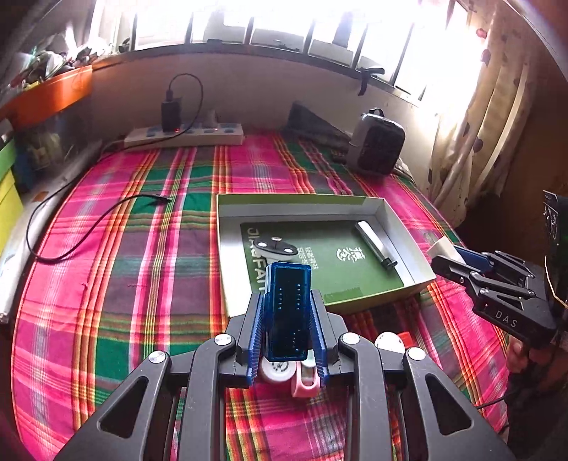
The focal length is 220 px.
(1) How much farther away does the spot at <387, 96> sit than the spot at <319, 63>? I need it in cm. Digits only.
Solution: 8.3
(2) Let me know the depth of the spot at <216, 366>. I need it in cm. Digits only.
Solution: 6.2
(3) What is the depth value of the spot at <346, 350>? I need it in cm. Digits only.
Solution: 7.2
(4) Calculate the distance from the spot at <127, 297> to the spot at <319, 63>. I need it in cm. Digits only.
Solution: 58.7
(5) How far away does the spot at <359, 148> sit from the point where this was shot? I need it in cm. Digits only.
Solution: 39.0
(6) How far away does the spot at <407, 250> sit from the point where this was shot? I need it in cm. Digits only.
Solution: 26.7
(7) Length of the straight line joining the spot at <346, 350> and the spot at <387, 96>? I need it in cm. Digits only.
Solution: 67.4
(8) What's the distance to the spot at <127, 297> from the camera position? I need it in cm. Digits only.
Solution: 16.5
